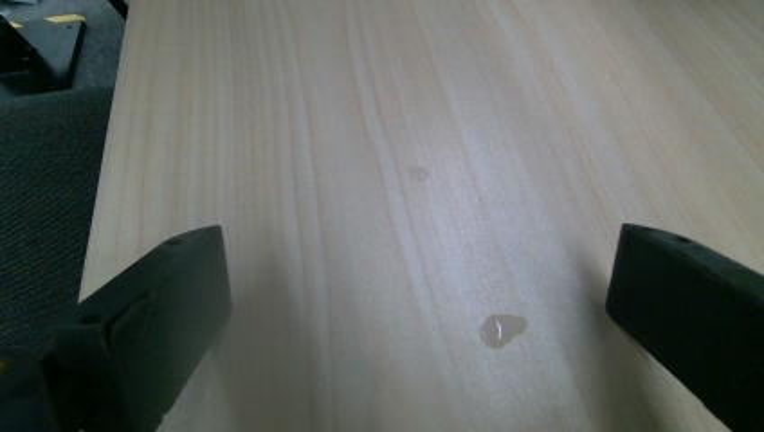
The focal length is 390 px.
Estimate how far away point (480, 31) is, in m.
0.141
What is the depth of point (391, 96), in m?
0.127
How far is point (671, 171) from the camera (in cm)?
11.3
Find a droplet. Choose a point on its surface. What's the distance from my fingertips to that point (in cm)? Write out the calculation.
Where the fingertips would meet: at (412, 245), depth: about 11.2 cm
Droplet: at (501, 328), depth: about 9.3 cm
Ahead = object depth - fingertip depth = 9.3 - 11.2 = -1.9 cm
Right of the fingertips: about 2.0 cm
Down from the fingertips: about 1.8 cm
Distance = sqrt(ahead^2 + right^2 + down^2) = sqrt((-1.9)^2 + 2.0^2 + 1.8^2) = 3.3 cm
